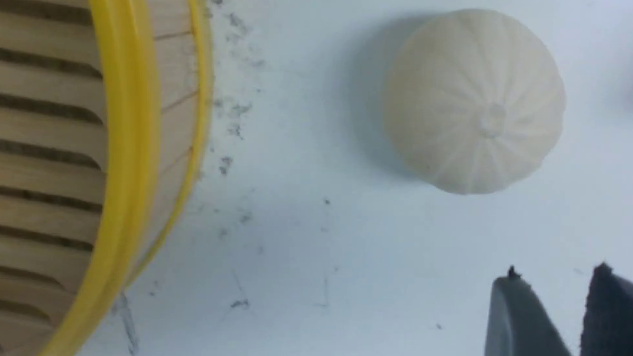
(1) Camera-wise, point (603,158) or point (113,79), which is closer? Reply in plain English.
Solution: Measured from the camera, the closer of point (603,158) and point (113,79) is point (113,79).
(2) How far away from the viewer does point (611,86) sit? Reply in plain English.
Solution: From the viewpoint of this photo, point (611,86) is 18.3 centimetres away.
(3) Estimate depth: point (73,220). Reply in plain English.
Solution: The range from the camera to point (73,220) is 18.8 centimetres.
(4) distance camera point (160,41)
Reply in plain English.
Solution: The depth at point (160,41) is 14.8 centimetres.
(5) Is point (354,261) nearer to the camera than point (606,22), or the other way round? Reply in plain English.
Solution: In the depth comparison of point (606,22) and point (354,261), the closer one is point (606,22).
(6) If you stretched a string from point (160,41) straight to point (603,158), how long would it be? Reply in plain English.
Solution: distance from point (160,41) to point (603,158) is roughly 14.0 centimetres
